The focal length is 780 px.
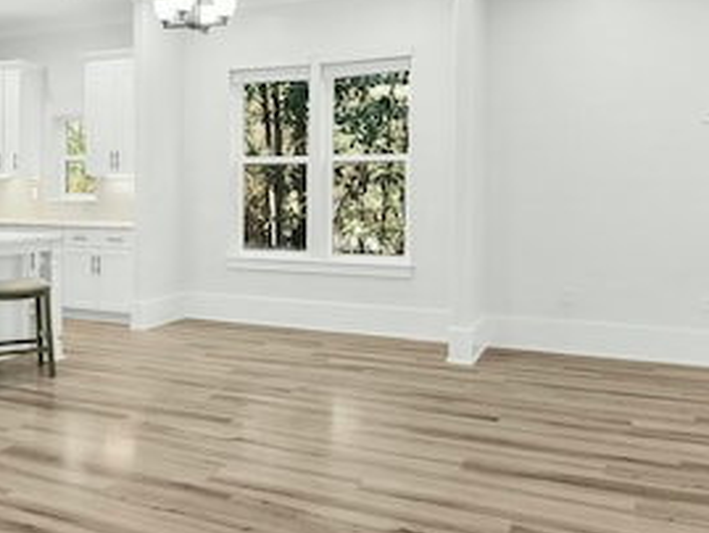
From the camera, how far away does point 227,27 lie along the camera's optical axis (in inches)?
280

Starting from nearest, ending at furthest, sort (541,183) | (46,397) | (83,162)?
(46,397)
(541,183)
(83,162)

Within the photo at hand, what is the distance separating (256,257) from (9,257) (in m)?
2.49

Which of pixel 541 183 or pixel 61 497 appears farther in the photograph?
pixel 541 183

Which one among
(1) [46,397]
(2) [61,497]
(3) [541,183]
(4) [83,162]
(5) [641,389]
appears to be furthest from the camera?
(4) [83,162]

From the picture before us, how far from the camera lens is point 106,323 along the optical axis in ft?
23.2

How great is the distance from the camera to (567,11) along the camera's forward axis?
6.16m

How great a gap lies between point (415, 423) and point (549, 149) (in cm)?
292

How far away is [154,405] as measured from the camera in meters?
4.39

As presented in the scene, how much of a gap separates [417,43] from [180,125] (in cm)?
239

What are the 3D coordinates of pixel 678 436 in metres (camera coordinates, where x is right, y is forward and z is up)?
(1.59, 4.26, -0.84)

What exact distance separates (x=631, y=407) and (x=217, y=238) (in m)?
3.95

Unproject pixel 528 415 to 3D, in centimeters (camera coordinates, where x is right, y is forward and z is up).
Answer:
(92, 453, -80)

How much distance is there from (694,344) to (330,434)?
10.7 feet

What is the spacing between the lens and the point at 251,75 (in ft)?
23.4

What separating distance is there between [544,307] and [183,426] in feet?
11.1

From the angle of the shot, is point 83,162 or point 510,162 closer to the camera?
point 510,162

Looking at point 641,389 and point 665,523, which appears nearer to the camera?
point 665,523

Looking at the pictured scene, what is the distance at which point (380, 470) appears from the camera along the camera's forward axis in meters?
3.54

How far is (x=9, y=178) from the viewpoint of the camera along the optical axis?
8.07 metres

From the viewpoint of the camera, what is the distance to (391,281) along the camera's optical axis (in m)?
6.78

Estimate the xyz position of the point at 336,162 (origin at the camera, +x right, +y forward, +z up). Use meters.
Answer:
(-0.20, 6.97, 0.95)

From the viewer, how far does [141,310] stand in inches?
267
